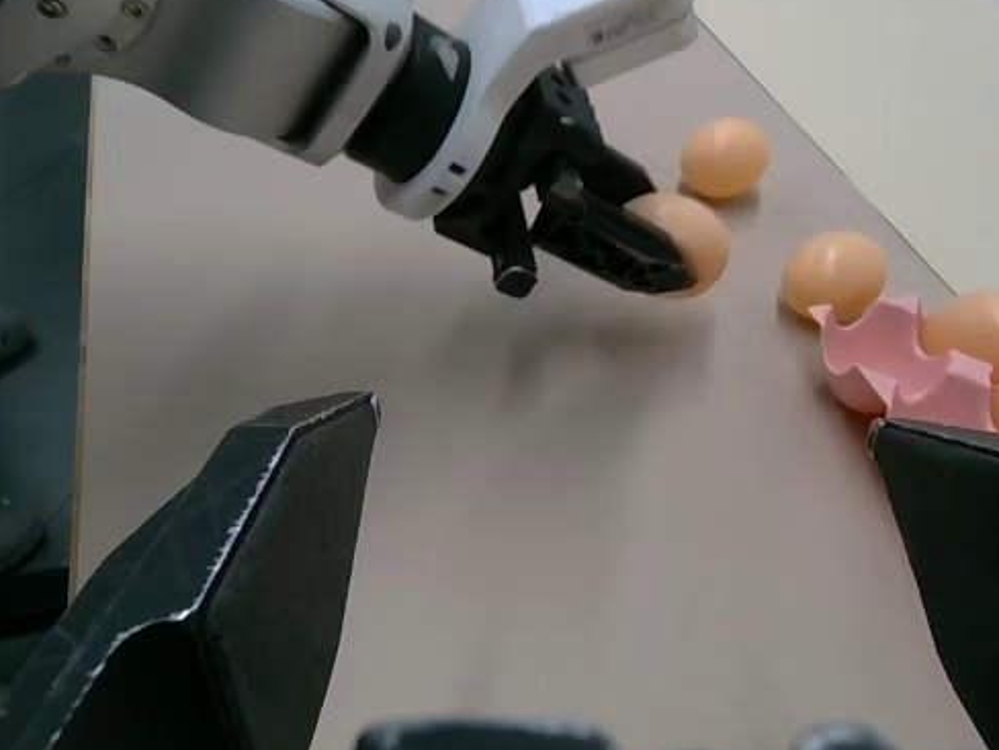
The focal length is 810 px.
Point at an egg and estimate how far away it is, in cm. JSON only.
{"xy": [682, 244], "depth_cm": 30.0}
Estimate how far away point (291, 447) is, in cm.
7.3
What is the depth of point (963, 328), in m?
0.318
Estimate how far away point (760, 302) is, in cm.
36.7
